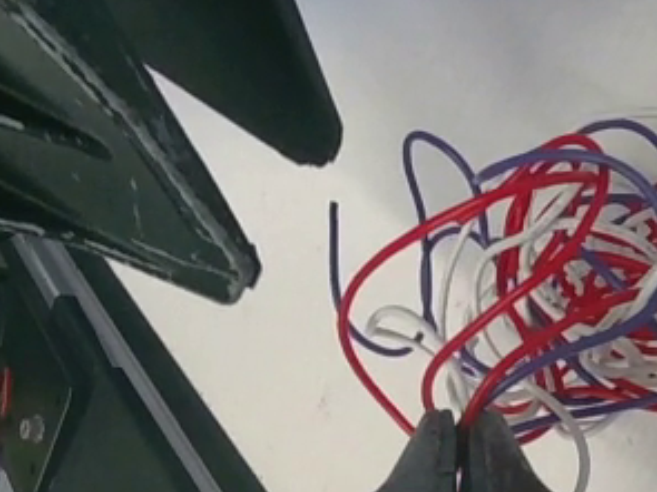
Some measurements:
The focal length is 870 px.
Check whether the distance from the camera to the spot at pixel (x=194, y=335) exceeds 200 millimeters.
Yes.
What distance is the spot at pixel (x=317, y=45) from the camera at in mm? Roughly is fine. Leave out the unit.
318
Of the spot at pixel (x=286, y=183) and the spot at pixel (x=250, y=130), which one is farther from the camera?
spot at pixel (x=286, y=183)
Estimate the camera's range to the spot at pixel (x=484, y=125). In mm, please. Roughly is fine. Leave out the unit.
248
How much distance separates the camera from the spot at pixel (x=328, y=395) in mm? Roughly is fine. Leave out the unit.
285
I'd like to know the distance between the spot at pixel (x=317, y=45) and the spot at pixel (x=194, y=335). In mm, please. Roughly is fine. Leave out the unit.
123
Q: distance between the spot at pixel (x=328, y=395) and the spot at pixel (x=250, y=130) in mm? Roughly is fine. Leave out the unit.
113
